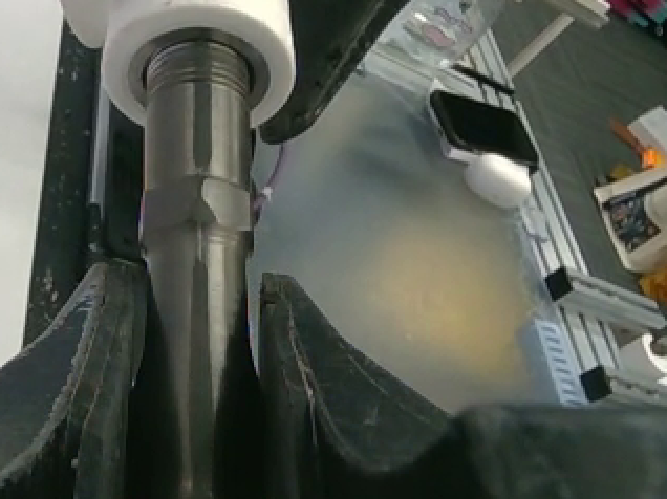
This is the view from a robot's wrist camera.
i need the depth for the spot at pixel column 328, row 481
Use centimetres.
6.4 centimetres
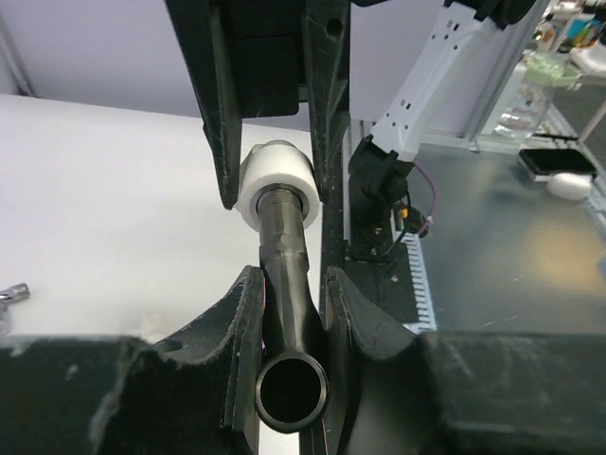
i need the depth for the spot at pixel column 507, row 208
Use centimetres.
70.5 centimetres
